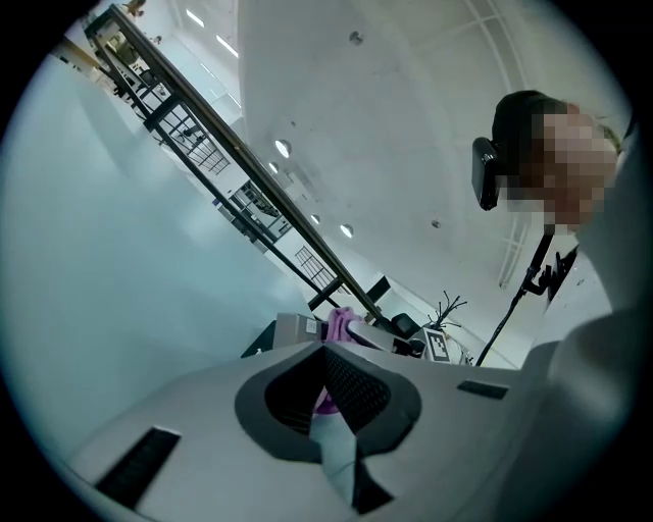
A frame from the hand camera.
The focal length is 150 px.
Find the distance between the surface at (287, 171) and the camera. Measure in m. 5.46
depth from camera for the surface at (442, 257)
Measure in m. 3.46
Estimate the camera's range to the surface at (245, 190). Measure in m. 6.25
